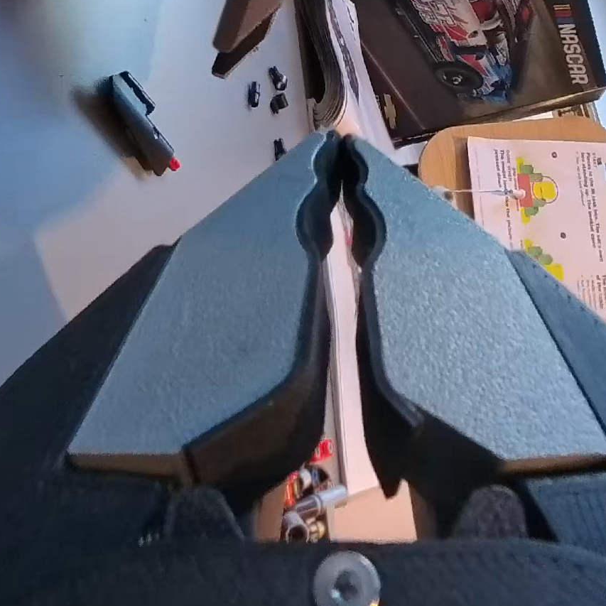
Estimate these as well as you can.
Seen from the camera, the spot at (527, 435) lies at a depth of 6.9 cm.
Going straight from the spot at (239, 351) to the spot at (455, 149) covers 53.4 cm.
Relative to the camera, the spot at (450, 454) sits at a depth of 7.0 cm.
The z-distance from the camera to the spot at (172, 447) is 7.0 cm.
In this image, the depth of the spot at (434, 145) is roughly 55.8 cm.
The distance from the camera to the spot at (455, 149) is 55.9 cm.
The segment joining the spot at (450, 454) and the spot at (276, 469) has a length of 2.2 cm.
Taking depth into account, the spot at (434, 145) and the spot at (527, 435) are 53.2 cm apart.
